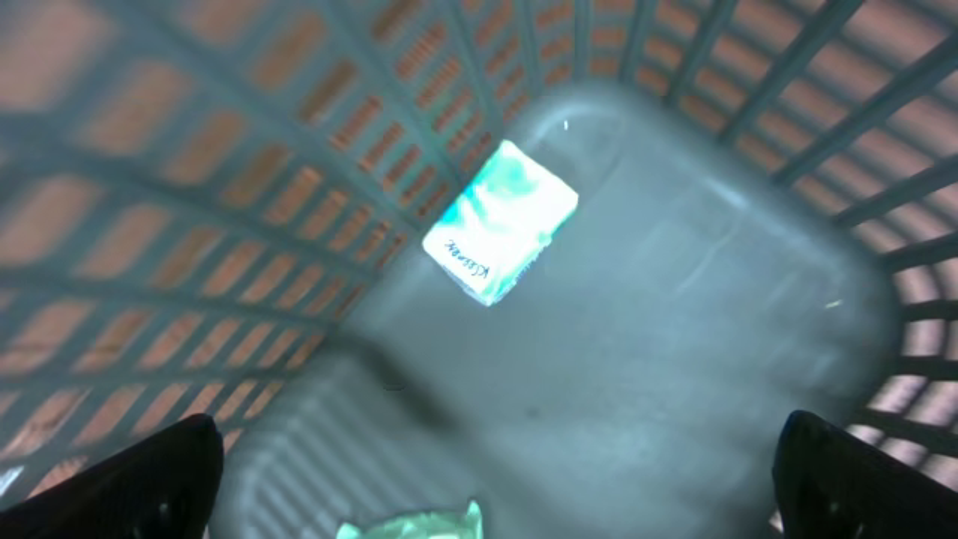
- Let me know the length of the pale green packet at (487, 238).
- Approx. 7.5 cm
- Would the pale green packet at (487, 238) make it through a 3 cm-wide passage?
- No
